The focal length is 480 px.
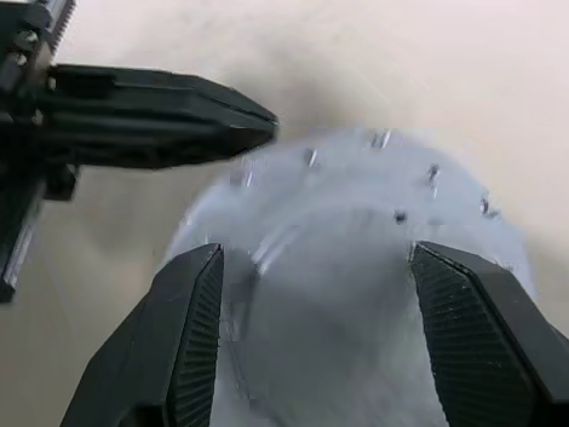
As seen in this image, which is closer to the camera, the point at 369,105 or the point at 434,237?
the point at 434,237

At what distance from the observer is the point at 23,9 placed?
13.5cm

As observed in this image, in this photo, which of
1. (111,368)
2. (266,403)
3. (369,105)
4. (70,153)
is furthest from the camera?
(369,105)

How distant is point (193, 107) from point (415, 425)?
0.335 ft

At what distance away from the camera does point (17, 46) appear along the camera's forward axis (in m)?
0.128

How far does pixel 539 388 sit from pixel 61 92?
0.458ft

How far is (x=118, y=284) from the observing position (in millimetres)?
190

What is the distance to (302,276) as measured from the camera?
3.98 inches

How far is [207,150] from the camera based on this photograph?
14.9 centimetres

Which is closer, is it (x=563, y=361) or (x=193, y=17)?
(x=563, y=361)

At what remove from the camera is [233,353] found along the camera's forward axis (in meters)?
0.100

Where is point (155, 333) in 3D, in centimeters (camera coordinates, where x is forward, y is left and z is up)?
(6.7, 1.8, -1.7)

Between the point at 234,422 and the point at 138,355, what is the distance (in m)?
0.043

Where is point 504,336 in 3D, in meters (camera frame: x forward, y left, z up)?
(0.068, -0.031, -0.017)

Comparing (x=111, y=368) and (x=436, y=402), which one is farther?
(x=436, y=402)

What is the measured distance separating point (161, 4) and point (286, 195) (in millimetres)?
214

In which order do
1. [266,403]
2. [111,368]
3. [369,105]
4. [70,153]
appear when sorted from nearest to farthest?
[111,368]
[266,403]
[70,153]
[369,105]

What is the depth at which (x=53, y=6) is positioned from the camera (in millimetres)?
150

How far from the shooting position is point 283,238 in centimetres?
10.3

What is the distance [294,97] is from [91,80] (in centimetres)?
10.2

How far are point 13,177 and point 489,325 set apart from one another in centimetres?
14.3

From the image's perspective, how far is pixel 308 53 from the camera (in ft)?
0.763

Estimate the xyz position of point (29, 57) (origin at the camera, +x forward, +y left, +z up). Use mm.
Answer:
(130, 72, 44)
